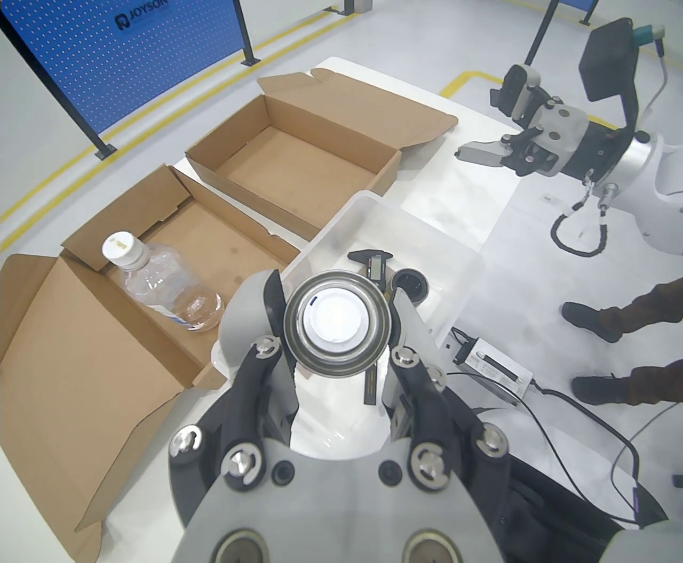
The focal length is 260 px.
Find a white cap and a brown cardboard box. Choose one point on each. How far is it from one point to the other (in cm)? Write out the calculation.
White cap: pixel (121, 249), depth ≈ 22.3 cm
Brown cardboard box: pixel (93, 370), depth ≈ 31.0 cm
Gap across the image ≈ 18.2 cm
Depth gap = 31.0 - 22.3 = 8.7 cm
Straight-line distance = √(gap across the image² + depth gap²) = √(18.2² + 8.7²) = 20.2 cm
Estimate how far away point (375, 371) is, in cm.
34.6
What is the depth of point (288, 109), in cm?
50.1
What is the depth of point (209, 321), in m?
0.360
